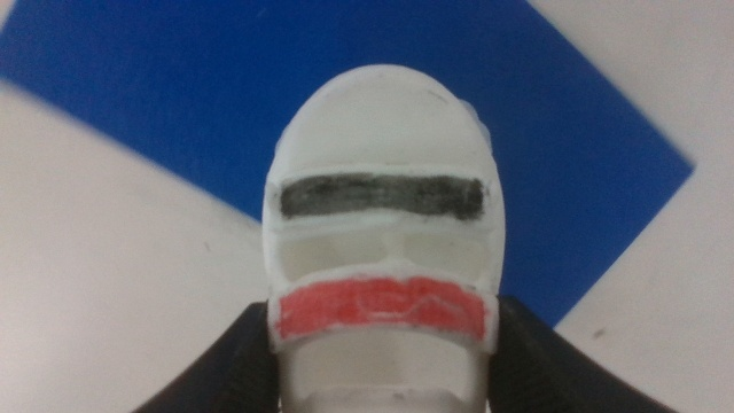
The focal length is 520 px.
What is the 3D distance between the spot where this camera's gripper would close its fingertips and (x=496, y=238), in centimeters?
5.8

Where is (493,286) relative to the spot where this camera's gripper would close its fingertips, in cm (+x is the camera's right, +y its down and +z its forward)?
(3.5, -0.4, 4.9)

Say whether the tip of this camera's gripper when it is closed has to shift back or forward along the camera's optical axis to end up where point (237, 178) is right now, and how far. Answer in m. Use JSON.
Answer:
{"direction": "forward", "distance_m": 0.038}

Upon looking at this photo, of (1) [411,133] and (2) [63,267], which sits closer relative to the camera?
(1) [411,133]

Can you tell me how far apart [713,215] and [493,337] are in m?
0.13

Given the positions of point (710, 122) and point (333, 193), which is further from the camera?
point (710, 122)

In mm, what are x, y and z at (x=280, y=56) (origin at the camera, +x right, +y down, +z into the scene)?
(-26, -43, 146)

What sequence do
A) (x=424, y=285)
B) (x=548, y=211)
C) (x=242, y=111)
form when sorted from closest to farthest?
(x=424, y=285) → (x=242, y=111) → (x=548, y=211)

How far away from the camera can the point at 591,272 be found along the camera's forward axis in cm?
18.6

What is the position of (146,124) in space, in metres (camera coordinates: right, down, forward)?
(-0.064, -0.024, 0.148)

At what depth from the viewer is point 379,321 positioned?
9.6 centimetres

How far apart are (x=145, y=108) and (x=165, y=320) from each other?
7.0 cm

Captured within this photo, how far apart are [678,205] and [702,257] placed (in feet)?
0.10

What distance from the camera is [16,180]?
0.15 metres

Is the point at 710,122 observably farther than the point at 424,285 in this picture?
Yes

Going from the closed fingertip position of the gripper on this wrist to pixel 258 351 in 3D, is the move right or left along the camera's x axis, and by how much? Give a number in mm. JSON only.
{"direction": "left", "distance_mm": 25}

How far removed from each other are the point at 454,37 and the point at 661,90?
0.239 ft

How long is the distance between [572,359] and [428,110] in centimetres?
5.7

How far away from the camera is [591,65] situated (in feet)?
0.52

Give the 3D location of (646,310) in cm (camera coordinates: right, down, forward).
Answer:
(10.5, 3.9, 20.1)

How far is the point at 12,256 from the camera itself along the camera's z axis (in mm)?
154

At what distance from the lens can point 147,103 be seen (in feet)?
0.48

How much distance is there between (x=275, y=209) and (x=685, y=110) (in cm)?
14.3

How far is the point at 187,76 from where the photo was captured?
0.14 meters

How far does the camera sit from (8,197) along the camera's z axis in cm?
14.8

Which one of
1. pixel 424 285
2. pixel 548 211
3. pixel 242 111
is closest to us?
pixel 424 285

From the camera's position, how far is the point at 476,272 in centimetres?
11.1
